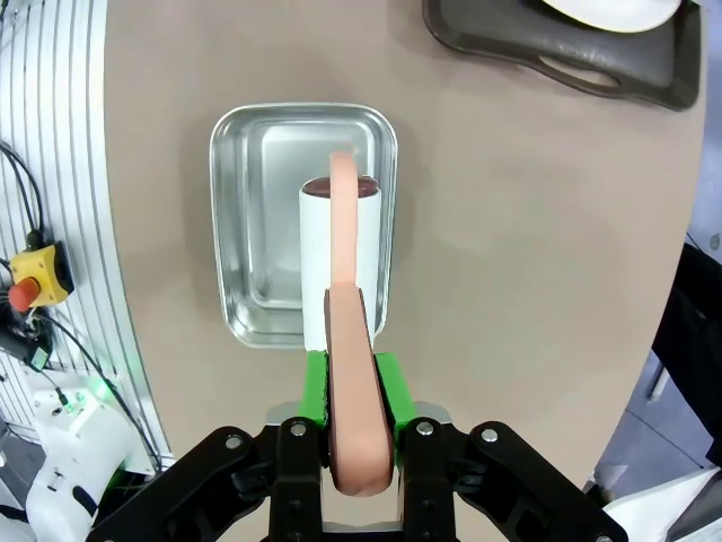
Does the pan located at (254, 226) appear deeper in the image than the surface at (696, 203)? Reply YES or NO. NO
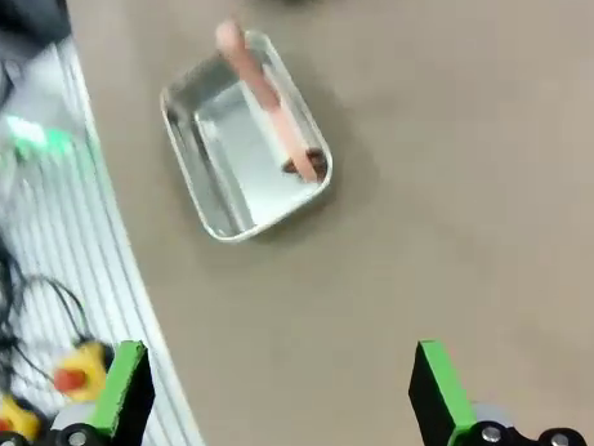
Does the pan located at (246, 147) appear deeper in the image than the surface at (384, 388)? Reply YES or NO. YES
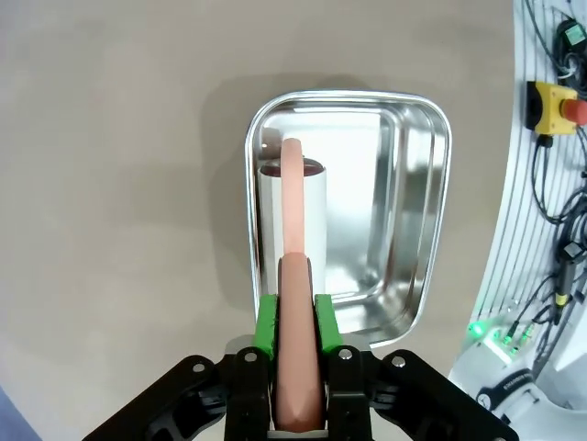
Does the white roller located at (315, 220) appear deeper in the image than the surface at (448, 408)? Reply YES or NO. YES
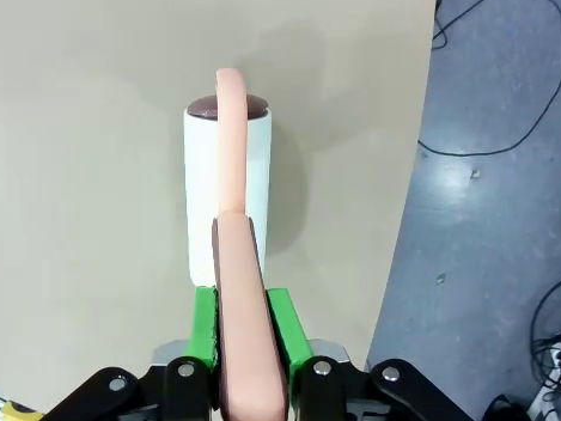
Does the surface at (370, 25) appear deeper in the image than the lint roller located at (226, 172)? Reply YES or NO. YES
